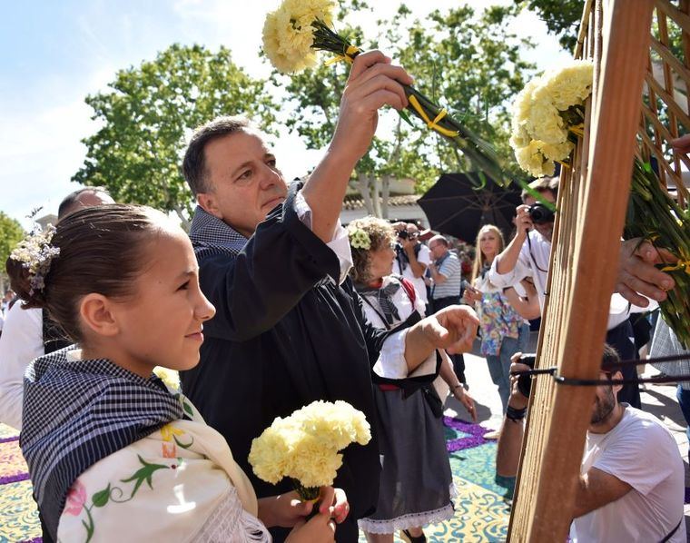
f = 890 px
The segment joining the green flower stem located at (431, 112) and the bouquet of yellow carnation located at (308, 446) has a length of 0.60 metres.
Ranking the spot at (318, 363) and the bouquet of yellow carnation located at (308, 446) by depth, the farther comes out as the spot at (318, 363).
The depth of the green flower stem located at (431, 112) is 1.51 metres.
From the camera's viewpoint, the closer of the spot at (241, 162) and the spot at (124, 230) is the spot at (124, 230).
